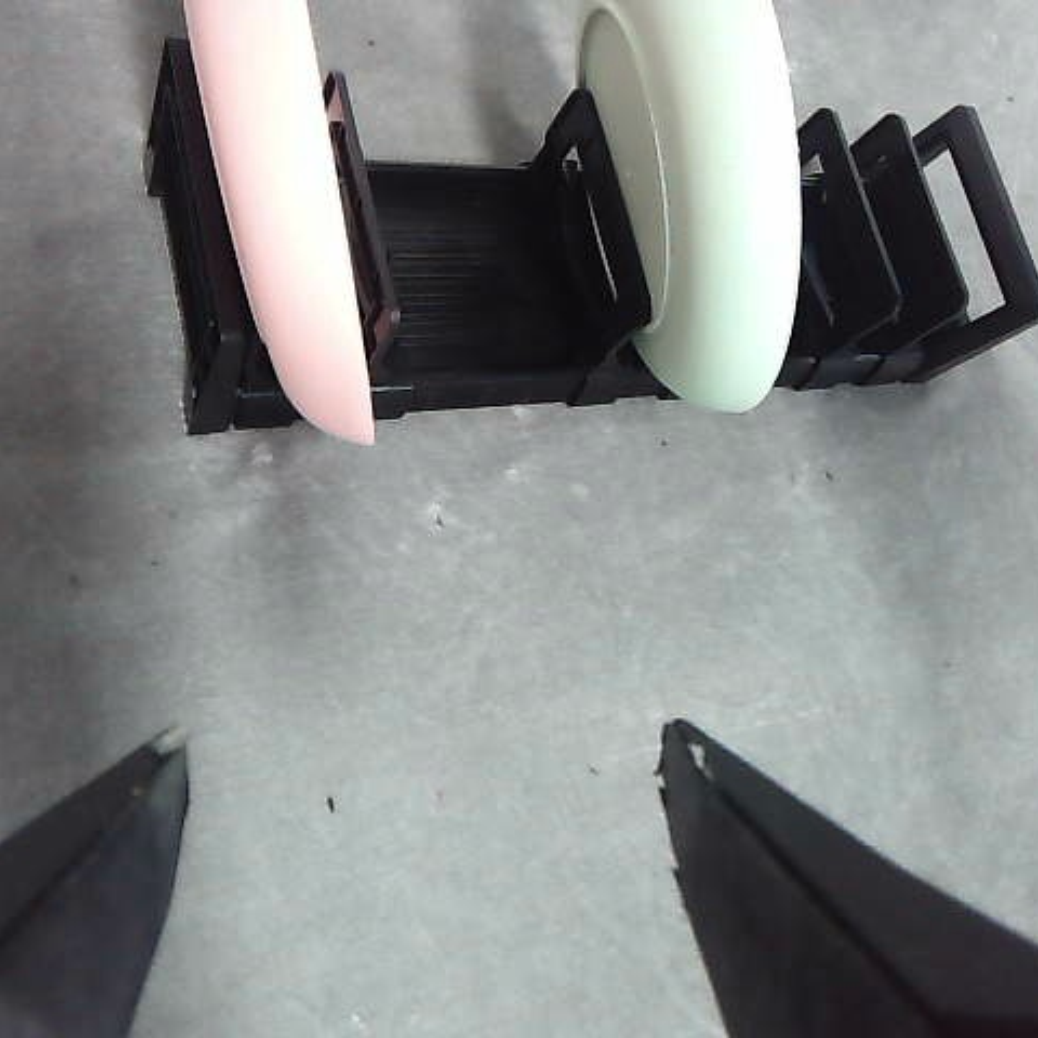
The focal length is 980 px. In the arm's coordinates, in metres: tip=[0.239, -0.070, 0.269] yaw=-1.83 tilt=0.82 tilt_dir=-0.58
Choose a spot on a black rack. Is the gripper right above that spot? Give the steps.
Black rack: at (500, 275)
Where the gripper would land: (204, 880)
Offset right in the image ≈ 0.110 m
Offset up in the image ≈ 0.262 m
Image right, in the arm's axes = (cos(yaw), sin(yaw)) = (cos(-1.83), sin(-1.83)) = (-0.256, -0.967)
Image up, in the arm's axes = (-sin(yaw), cos(yaw)) = (0.967, -0.256)
Move = offset right * image right + offset up * image up = 0.110 * (-0.256, -0.967) + 0.262 * (0.967, -0.256) = (0.225, -0.173) m
Target = tip + move = (0.239, -0.070) + (0.225, -0.173) = (0.464, -0.243) m
Length of the move = sqrt(0.225^2 + (-0.173)^2) = 0.284 m
Lined up (within 0.02 m)? 0.284 >= 0.02, so no
